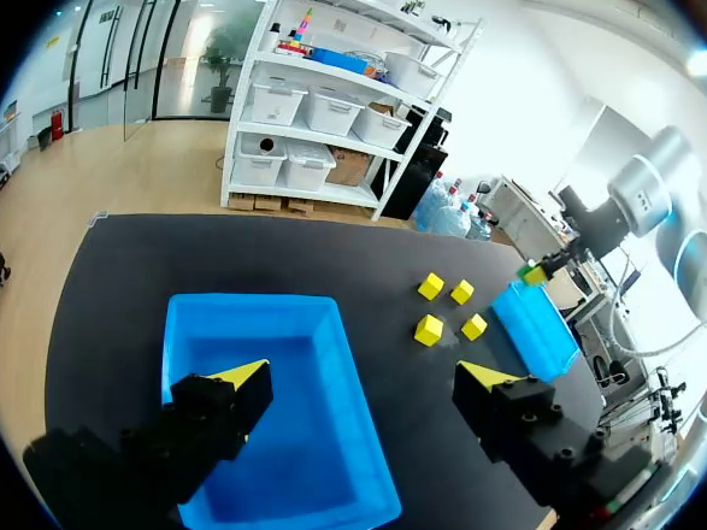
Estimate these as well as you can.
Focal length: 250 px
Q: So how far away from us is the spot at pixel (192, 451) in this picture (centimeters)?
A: 4.1
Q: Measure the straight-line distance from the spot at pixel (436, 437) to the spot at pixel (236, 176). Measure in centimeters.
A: 158.6
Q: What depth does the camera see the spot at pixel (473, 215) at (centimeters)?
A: 189.1
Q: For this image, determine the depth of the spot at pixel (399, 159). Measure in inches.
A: 61.0
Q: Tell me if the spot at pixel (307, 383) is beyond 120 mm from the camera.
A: Yes.
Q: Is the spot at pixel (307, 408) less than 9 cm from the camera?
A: No.
